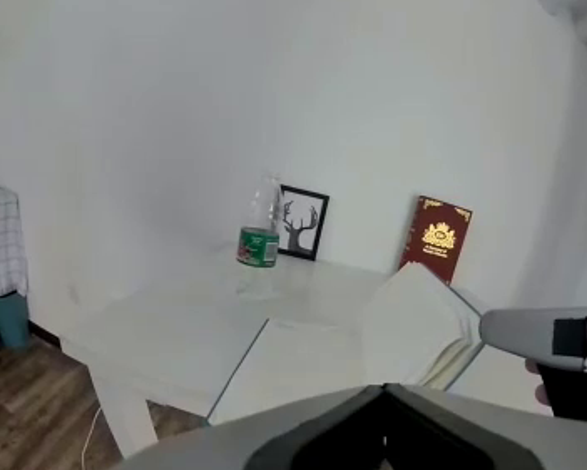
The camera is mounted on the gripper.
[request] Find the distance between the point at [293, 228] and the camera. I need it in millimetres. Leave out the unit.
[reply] 767
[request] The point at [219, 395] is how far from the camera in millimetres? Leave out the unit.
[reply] 233
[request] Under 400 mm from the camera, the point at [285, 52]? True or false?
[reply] false
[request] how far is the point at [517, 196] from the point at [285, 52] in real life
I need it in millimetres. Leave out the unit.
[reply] 887
